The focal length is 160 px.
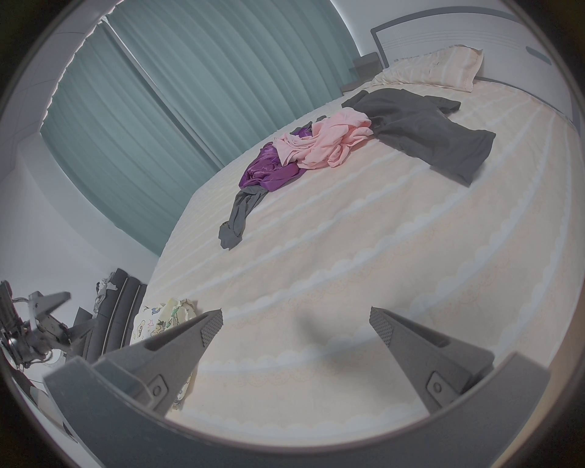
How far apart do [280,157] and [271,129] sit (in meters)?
1.174

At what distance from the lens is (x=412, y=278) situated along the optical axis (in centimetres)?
12.9

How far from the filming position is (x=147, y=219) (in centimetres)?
149.2

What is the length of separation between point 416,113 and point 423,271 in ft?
0.945

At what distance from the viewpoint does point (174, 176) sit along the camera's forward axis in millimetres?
1322

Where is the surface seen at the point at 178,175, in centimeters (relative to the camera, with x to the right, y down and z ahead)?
(-114.9, -59.8, 132.9)

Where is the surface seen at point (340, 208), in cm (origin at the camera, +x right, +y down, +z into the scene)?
(7.5, -4.0, 23.8)

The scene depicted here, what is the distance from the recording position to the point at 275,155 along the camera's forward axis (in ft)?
1.369

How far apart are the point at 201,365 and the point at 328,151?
449 millimetres

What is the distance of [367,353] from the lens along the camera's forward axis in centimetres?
11.1

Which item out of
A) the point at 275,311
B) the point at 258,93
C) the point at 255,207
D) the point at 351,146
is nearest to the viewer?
the point at 275,311

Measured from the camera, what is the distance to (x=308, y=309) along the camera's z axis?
0.167 m

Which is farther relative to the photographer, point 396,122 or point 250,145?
point 250,145

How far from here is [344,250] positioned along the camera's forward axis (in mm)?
190

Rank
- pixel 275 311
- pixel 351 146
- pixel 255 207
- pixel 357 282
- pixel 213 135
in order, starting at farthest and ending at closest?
pixel 213 135
pixel 255 207
pixel 351 146
pixel 275 311
pixel 357 282

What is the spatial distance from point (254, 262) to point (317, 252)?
4.49 inches

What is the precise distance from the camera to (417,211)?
0.542ft

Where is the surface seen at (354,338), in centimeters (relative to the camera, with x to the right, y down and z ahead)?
(5.8, 9.7, 12.4)

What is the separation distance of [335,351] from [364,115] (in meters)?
0.433

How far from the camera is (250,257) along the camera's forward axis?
0.276 metres

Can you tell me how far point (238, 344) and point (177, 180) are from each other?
1768 mm

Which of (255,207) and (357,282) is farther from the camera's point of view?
(255,207)

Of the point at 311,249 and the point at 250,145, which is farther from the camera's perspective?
the point at 250,145
